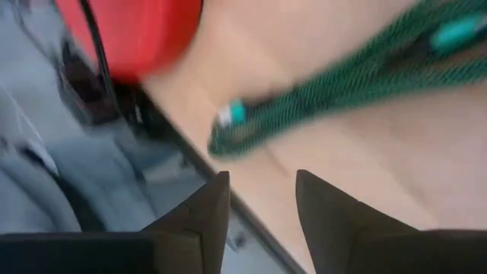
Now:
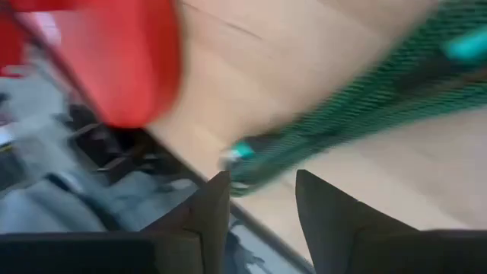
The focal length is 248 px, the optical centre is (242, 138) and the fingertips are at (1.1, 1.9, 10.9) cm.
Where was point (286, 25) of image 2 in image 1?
out of view
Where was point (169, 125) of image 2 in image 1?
[167, 84]
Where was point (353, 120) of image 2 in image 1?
[345, 93]
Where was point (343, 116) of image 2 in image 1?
[336, 88]
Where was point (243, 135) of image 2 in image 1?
[239, 98]
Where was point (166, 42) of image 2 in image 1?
out of view
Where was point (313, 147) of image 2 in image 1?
[302, 117]
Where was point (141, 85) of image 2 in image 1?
[151, 35]
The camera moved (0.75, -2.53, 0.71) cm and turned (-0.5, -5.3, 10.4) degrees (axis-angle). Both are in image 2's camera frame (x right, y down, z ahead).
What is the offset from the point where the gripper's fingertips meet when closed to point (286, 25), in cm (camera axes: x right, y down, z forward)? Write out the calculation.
Same point in image 1: out of view, so can't triangulate
Depth by eye ≈ 10.2 cm
Right of the camera = (x − centre x) × depth / focal length = (286 − 242) × 10.2 / 248 = 1.8 cm
Down from the camera = (y − centre y) × depth / focal length = (25 − 138) × 10.2 / 248 = -4.6 cm
Offset = (right, down, depth) − fingertips = (1.8, -4.6, 10.2) − (1.1, 1.9, 10.9) = (0.7, -6.5, -0.7) cm
Between the fingers? no
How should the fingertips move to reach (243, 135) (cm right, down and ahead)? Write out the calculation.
Same point in image 1: (239, 98)
Lens distortion: small
Without the rotation = (239, 98) rotated by (0.5, 5.3, -10.4) degrees = (254, 95)
Parallax in y = 95 − 135 = -40 px
Pixels from centre = 95 − 138 = -43 px
Depth = (focal length × move down − pixels from centre × move ahead) / parallax = (248 × (-2.53) − (-43) × 0.71) / (-40) = (-627.44 − (-30.53)) / (-40) = -596.91 / (-40) = 14.9 cm
Right of the camera = (x − centre x) × depth / focal length = (243 − 242) × 14.9 / 248 = 0.1 cm
Down from the camera = (y − centre y) × depth / focal length = (135 − 138) × 14.9 / 248 = -0.2 cm
Offset = (right, down, depth) − fingertips = (0.1, -0.2, 14.9) − (1.1, 1.9, 10.9) = (-1.0, -2.1, 4.0) cm
Between the fingers? no
